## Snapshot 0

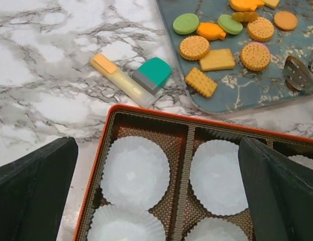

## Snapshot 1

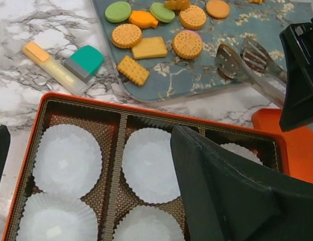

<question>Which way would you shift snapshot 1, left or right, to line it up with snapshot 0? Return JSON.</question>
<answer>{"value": "right"}</answer>
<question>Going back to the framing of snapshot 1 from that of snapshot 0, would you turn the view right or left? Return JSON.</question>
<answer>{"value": "right"}</answer>
